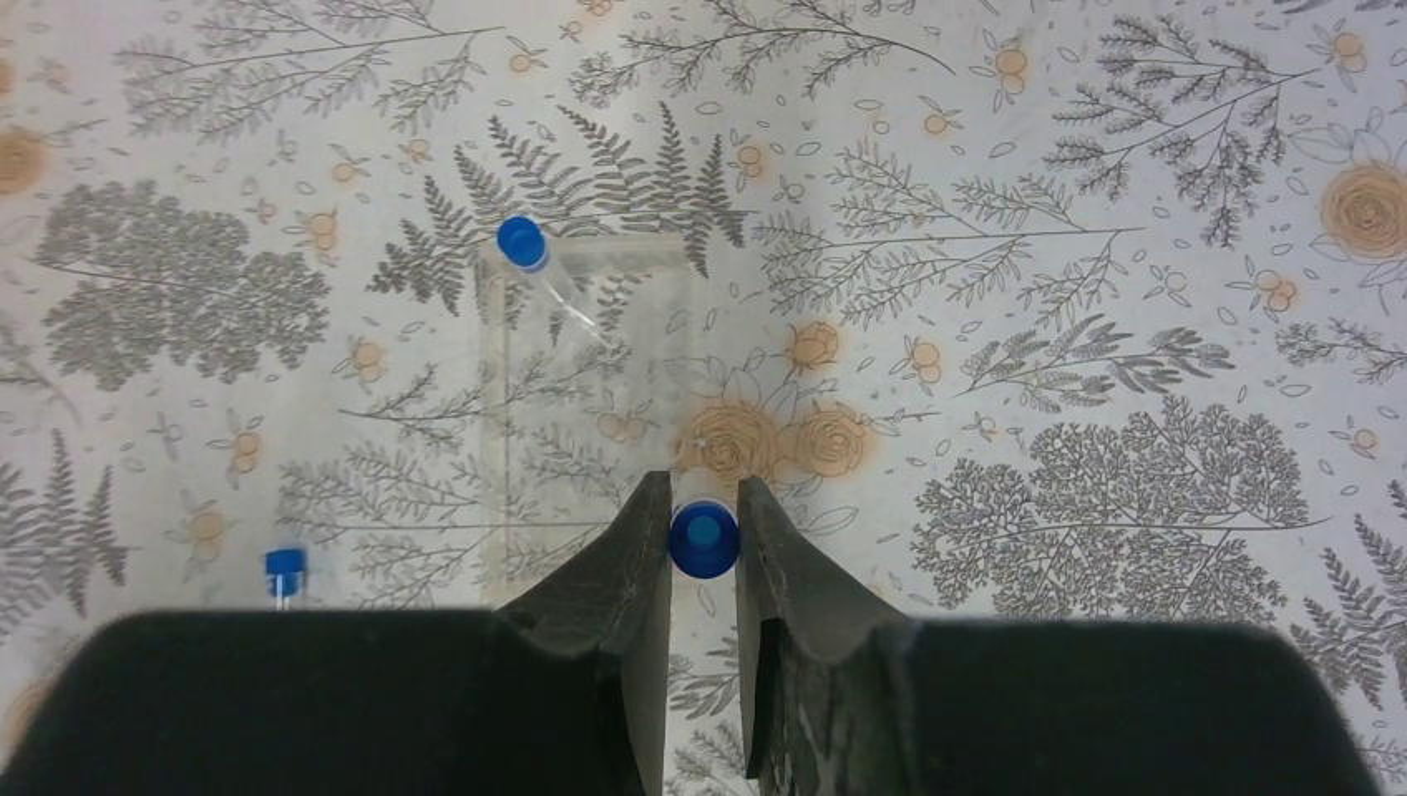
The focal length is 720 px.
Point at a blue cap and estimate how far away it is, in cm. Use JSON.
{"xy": [705, 539], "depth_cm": 12.9}
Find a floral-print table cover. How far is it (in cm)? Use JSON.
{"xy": [1032, 208], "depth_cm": 29.3}
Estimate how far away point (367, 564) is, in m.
0.29
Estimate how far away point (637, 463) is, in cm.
28.6
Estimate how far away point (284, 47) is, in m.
0.31
